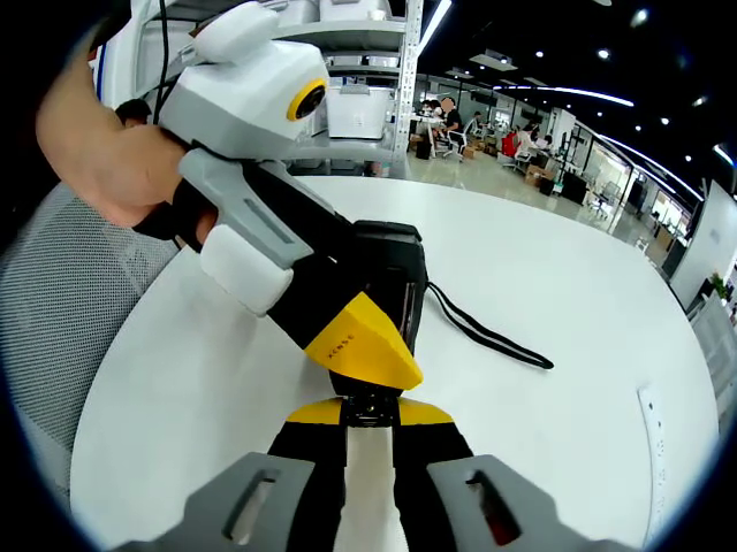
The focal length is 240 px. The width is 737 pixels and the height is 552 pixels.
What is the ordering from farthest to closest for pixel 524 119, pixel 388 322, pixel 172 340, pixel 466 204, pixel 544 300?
pixel 524 119 > pixel 466 204 > pixel 544 300 > pixel 172 340 > pixel 388 322

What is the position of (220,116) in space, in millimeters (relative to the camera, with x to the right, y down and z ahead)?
(-62, -68, 67)

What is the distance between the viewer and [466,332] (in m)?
0.182

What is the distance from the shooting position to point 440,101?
140.57 inches

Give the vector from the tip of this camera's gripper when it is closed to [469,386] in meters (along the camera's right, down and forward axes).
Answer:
(0.063, 0.010, 0.024)

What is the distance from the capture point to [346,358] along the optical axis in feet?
0.301

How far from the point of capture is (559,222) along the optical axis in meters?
0.404

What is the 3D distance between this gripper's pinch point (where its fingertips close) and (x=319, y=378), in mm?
46

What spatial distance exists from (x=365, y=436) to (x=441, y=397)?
0.056m

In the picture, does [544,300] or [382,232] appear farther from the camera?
[544,300]

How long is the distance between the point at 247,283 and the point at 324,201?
10.8 cm

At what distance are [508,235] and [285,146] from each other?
1.049ft

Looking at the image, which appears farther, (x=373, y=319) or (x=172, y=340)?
(x=172, y=340)

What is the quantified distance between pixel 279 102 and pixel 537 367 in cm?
24.6

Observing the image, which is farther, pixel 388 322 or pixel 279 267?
pixel 388 322

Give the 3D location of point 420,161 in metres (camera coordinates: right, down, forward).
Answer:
(0.750, -1.899, 3.380)

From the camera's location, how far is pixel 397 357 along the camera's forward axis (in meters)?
0.097

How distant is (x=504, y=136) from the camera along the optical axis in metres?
3.848

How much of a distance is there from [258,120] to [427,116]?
432.9 cm

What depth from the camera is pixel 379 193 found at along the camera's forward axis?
15.00 inches

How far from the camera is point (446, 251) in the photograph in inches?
10.53

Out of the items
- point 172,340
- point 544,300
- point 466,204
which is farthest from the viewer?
point 466,204

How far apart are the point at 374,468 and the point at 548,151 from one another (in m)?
5.506

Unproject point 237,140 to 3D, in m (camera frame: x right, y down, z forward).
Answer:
(-0.059, -0.063, 0.081)

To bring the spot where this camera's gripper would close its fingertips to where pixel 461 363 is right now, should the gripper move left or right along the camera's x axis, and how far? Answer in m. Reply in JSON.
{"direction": "right", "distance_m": 0.061}

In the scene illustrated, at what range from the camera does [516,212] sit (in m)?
0.395

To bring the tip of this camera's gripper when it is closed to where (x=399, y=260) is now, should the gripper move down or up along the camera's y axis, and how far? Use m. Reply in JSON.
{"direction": "up", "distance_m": 0.073}
